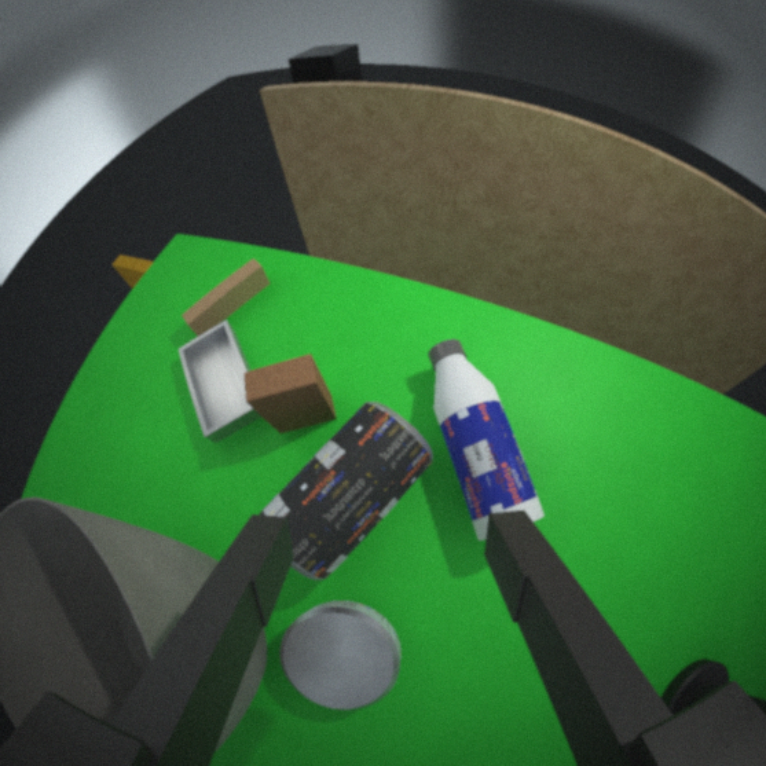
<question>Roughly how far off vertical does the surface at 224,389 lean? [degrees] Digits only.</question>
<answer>90</answer>
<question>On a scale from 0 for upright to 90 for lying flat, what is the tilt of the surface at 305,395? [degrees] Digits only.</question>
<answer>0</answer>
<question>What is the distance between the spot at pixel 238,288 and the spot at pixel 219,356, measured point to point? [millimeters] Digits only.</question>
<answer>75</answer>
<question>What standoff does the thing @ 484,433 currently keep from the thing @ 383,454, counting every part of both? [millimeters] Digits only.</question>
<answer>14</answer>
